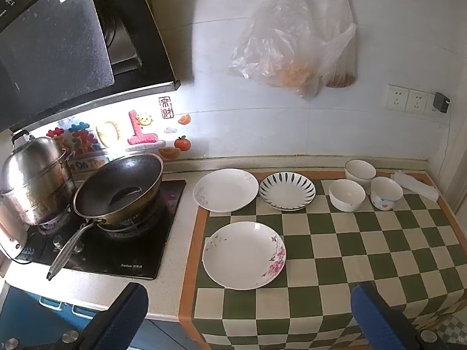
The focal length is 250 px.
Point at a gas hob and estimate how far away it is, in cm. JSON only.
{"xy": [106, 243], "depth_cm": 66.8}
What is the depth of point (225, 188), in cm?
81.7
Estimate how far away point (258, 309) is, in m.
0.521
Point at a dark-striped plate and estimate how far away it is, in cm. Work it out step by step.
Pixel: (288, 190)
Endpoints: (259, 189), (315, 192)
Size in the image = sqrt((315 - 259)**2 + (192 - 189)**2) = 56 px
True size ~ 18.0 cm
Depth = focal length * true size / size in the image = 250 * 18.0 / 56 = 80.4 cm
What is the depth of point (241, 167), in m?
0.886
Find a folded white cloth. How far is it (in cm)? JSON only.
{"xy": [415, 185], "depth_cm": 76.2}
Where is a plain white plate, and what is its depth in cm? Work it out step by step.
Pixel: (226, 190)
Endpoints: (193, 191), (258, 191)
Size in the image = 258 - 193 = 65 px
True size ~ 21.0 cm
Depth = focal length * true size / size in the image = 250 * 21.0 / 65 = 80.8 cm
